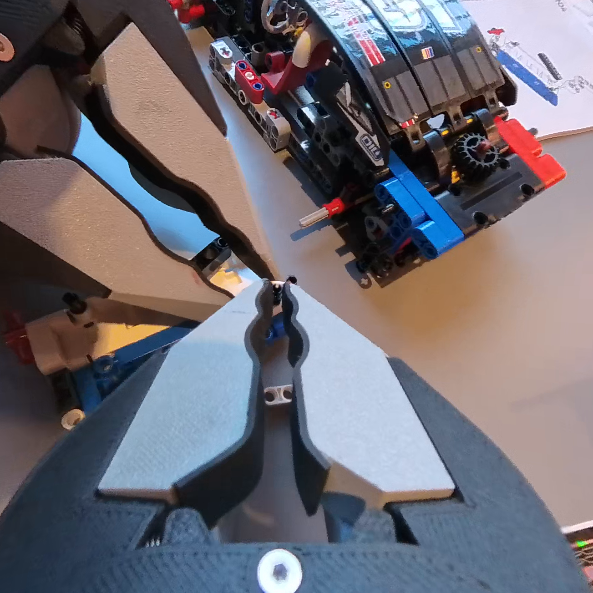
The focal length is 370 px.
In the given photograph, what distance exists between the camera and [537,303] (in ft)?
0.688

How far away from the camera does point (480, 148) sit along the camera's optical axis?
0.162 meters

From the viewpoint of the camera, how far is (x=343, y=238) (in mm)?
201

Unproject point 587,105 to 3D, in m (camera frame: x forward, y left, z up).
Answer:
(0.288, -0.210, 0.136)

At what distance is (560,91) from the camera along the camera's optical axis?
289mm

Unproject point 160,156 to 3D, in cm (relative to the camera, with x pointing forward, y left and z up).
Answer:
(11.7, 4.3, 4.4)

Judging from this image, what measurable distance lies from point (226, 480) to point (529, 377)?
18.1 centimetres

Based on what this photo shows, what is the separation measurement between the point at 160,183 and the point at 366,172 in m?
0.085

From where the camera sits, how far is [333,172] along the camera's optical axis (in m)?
0.202

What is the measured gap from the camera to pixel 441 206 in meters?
0.159

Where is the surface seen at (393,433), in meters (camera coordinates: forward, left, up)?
(0.074, -0.020, -0.028)

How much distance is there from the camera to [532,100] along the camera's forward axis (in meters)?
0.277

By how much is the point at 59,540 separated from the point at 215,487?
0.025 m

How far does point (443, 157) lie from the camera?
0.531 ft

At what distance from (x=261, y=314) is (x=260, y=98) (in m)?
0.147

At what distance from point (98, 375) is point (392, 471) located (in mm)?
117

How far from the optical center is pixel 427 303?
0.195m
